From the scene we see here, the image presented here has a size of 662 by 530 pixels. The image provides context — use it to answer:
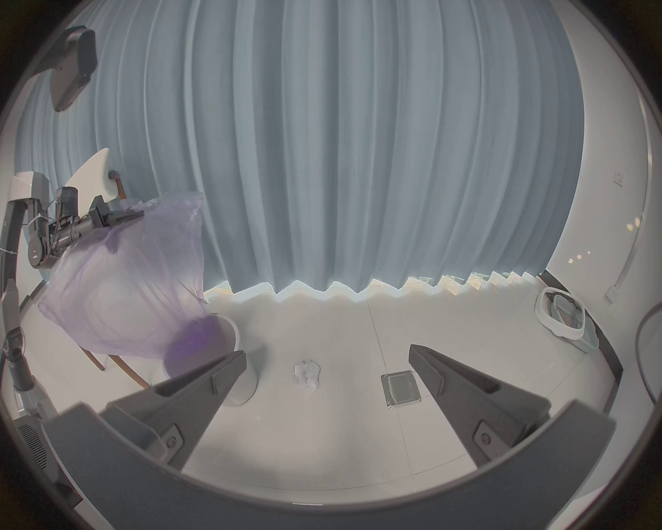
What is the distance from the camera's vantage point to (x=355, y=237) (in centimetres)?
72.3

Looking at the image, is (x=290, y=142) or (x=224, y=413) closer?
(x=224, y=413)

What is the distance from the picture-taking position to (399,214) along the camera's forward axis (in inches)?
26.97

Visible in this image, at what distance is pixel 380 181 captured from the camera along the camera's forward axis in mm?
586

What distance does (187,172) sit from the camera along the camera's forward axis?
558 mm

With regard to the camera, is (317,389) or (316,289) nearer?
(317,389)

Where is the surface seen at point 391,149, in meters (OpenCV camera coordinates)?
(0.215, -0.409, 0.545)

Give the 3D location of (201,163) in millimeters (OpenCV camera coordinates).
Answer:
(-455, -359, 490)

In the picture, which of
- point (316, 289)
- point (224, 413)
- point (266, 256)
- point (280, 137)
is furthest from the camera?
point (316, 289)

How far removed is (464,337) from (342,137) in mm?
935

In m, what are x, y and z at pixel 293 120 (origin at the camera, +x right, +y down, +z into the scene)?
(-0.124, -0.487, 0.496)

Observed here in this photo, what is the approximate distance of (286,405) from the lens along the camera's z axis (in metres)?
0.463

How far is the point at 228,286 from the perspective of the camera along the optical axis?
0.893 m

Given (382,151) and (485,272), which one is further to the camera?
(485,272)

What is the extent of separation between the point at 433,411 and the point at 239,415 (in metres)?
0.615

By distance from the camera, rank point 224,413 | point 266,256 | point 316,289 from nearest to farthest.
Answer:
point 224,413, point 266,256, point 316,289

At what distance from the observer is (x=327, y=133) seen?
0.491m

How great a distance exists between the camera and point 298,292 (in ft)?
2.940

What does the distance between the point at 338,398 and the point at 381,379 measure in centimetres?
15.8

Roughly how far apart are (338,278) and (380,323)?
11.63 inches

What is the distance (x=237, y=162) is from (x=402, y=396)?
3.302 feet

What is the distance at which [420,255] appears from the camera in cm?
78.7

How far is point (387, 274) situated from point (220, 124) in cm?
93.6
